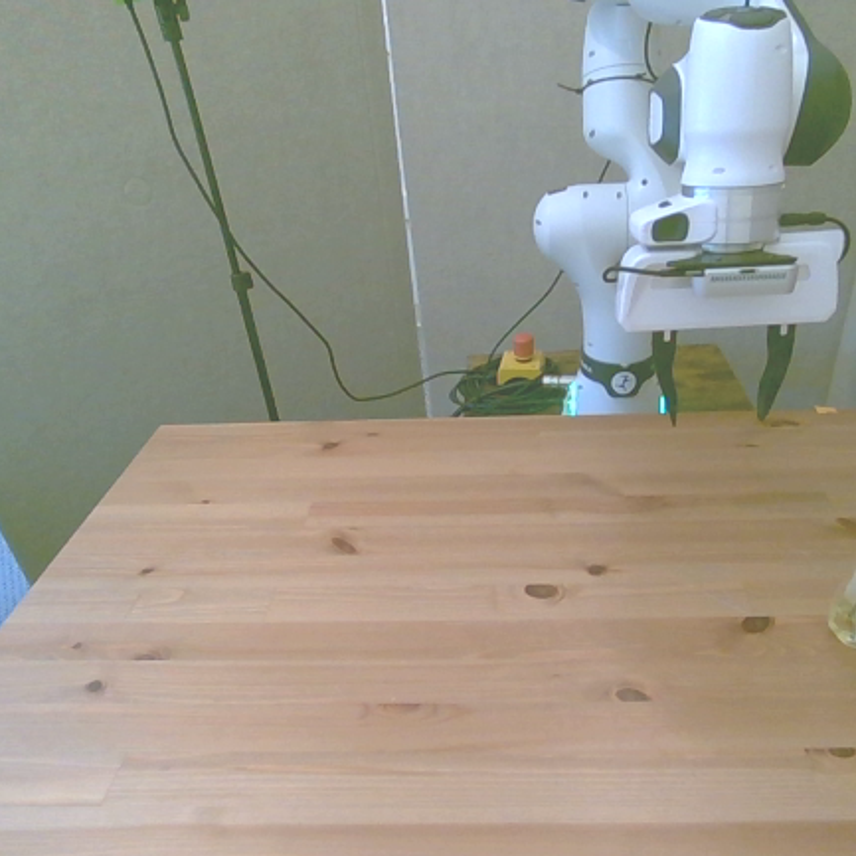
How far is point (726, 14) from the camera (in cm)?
60.4
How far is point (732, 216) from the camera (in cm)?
64.5
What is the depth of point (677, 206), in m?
0.673
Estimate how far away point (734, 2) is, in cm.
78.1
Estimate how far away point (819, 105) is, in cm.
68.7
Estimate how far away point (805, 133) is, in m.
0.700
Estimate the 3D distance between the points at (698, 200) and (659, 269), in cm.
6.6
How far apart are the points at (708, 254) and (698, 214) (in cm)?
4.4
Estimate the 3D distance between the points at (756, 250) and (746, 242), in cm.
2.6
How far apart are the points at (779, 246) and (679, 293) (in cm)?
9.3
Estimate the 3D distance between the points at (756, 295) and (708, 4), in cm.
33.3
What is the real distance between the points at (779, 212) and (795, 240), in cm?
3.4
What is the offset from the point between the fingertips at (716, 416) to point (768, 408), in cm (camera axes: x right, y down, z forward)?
4.5, -0.6, -1.6
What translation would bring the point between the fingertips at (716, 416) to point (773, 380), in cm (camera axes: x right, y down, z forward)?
4.6, -3.2, -2.9
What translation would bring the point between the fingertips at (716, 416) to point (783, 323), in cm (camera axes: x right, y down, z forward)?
4.7, -8.1, -5.3
